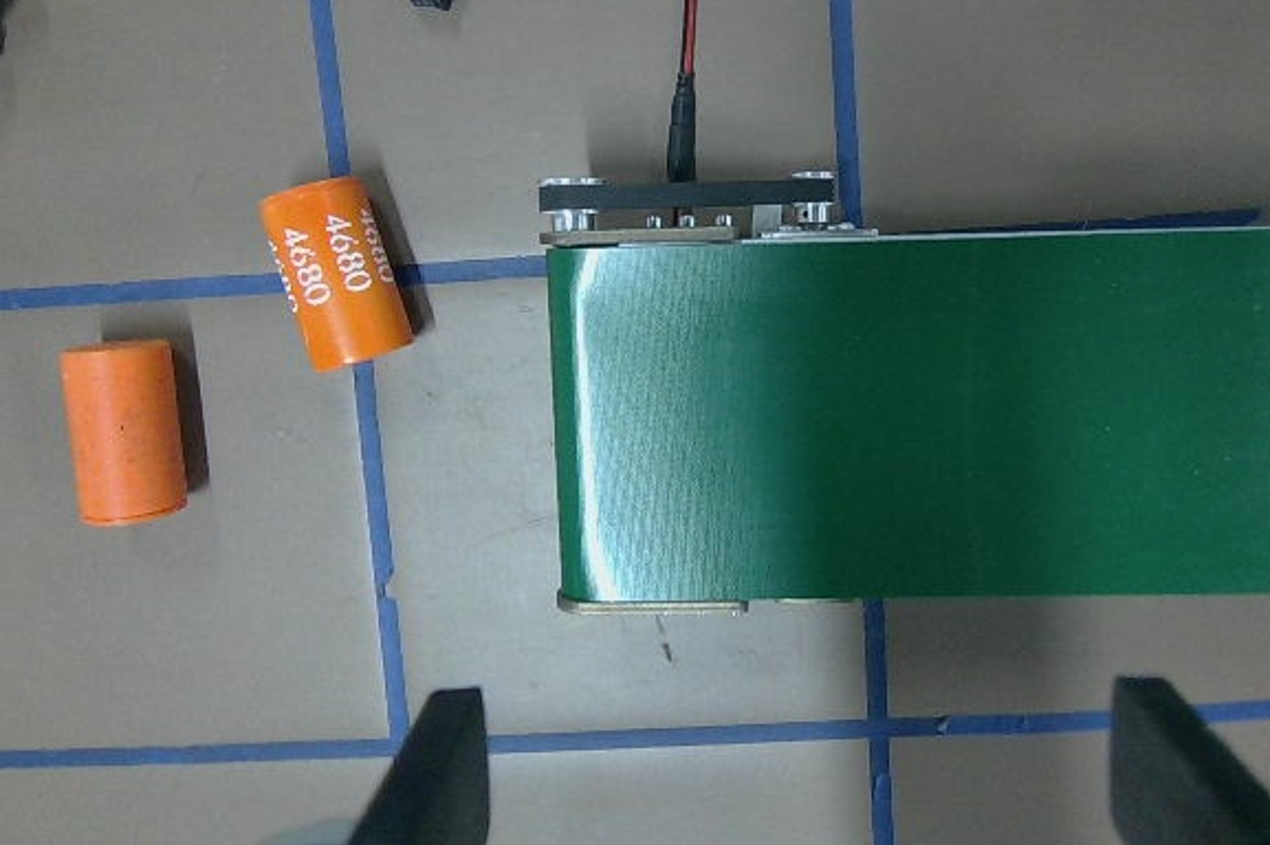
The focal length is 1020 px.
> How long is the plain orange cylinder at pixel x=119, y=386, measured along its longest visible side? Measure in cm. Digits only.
8.3
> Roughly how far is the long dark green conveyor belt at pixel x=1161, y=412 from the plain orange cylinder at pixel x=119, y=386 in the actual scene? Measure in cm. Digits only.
45.3
